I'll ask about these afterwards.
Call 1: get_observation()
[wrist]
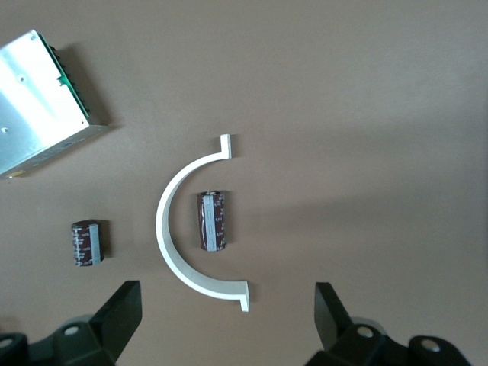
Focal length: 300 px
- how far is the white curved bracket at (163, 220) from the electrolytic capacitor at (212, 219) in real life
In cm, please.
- 5.7 centimeters
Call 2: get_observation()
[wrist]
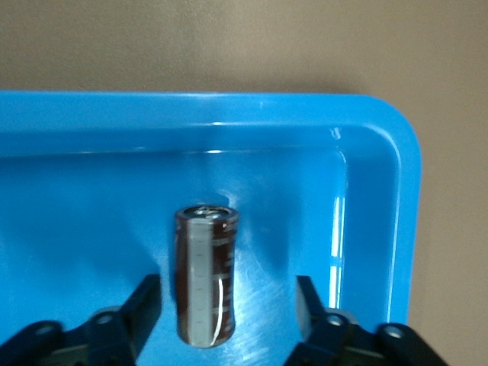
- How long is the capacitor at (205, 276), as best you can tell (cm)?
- 6.6 centimeters
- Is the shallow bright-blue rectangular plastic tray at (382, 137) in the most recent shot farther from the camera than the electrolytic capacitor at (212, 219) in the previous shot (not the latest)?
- no
